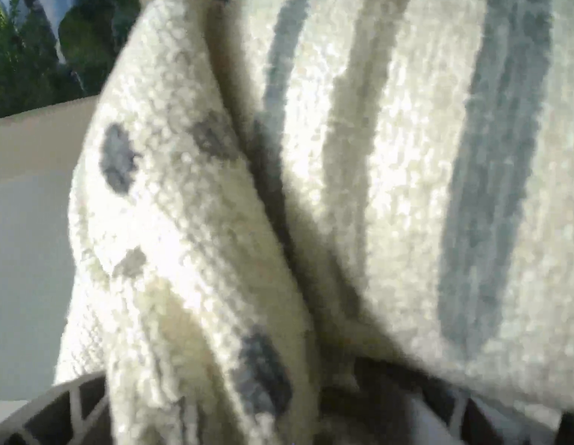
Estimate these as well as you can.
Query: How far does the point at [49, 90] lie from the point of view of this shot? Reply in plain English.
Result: The range from the camera to the point at [49, 90] is 147.3cm.
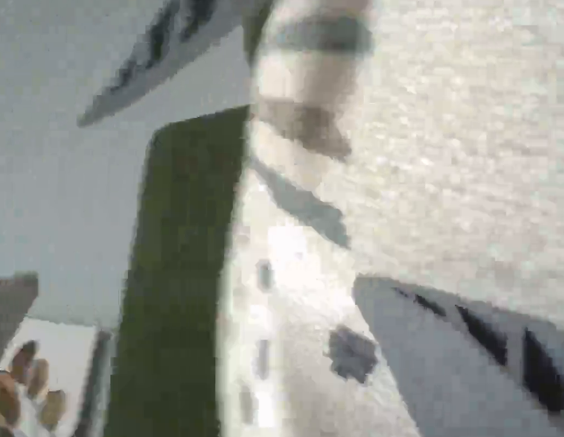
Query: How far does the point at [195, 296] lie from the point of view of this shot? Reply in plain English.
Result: The range from the camera to the point at [195, 296] is 69.2cm.
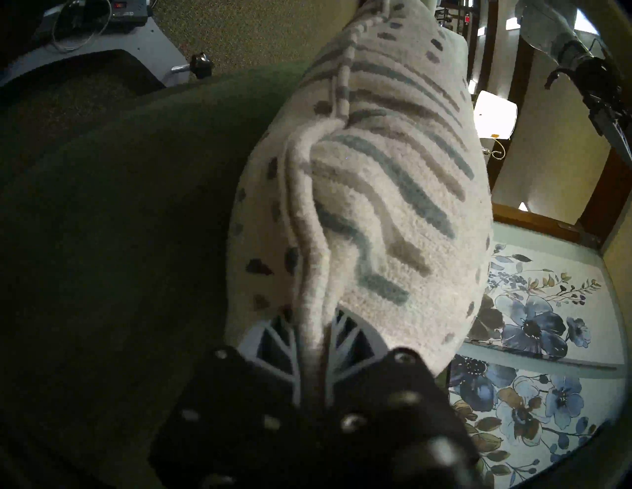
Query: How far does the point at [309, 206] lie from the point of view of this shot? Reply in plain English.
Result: The range from the camera to the point at [309, 206] is 9.5cm.
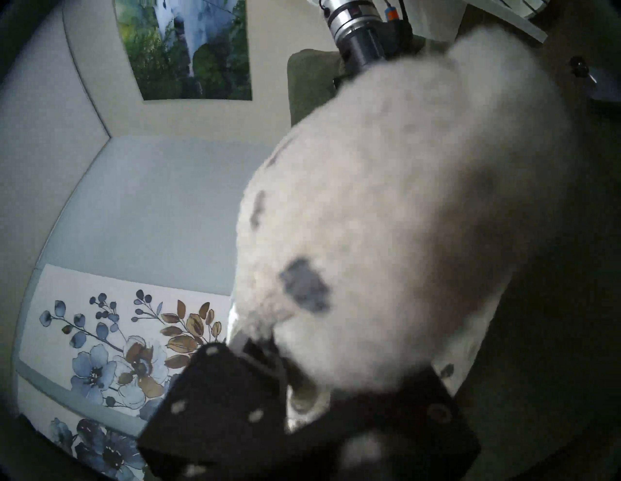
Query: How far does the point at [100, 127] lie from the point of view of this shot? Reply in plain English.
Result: The range from the camera to the point at [100, 127] is 156.4cm.
